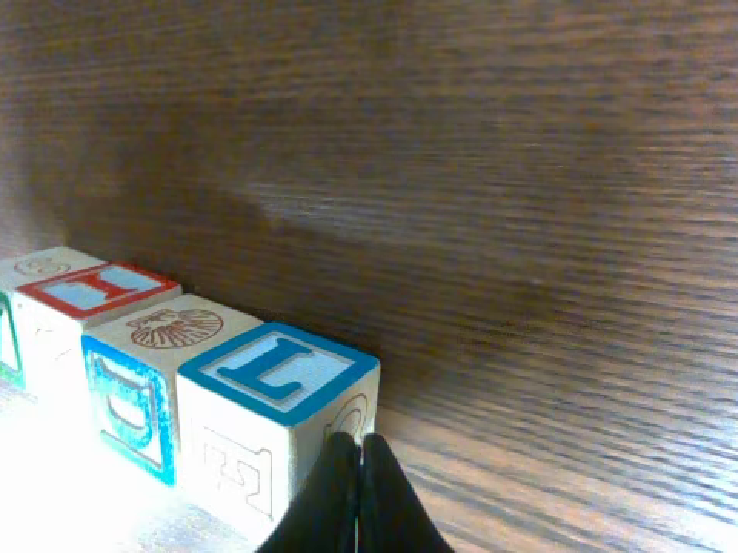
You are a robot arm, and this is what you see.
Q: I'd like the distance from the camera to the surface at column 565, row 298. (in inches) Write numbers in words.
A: three inches
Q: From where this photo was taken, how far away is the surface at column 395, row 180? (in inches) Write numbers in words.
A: four inches
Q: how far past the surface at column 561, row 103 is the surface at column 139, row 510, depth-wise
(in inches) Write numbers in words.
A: four inches
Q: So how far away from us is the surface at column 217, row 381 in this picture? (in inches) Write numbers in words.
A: four inches
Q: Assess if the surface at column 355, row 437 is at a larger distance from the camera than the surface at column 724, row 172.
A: yes
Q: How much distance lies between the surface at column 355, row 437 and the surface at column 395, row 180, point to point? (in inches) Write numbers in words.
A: two inches
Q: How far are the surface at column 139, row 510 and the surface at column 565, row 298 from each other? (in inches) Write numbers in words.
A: seven inches
